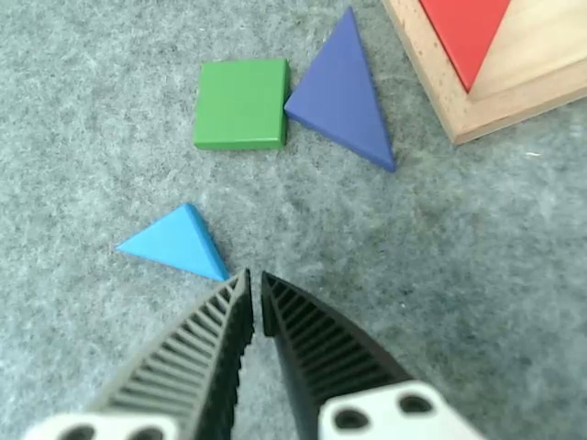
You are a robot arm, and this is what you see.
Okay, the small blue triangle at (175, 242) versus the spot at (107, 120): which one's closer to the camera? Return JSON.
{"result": "small blue triangle at (175, 242)"}
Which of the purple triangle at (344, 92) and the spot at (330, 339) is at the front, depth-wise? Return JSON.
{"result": "spot at (330, 339)"}
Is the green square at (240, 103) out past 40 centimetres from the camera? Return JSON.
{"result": false}
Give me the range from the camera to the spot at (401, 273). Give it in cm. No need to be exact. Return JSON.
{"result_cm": 16}
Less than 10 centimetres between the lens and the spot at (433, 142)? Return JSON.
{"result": false}
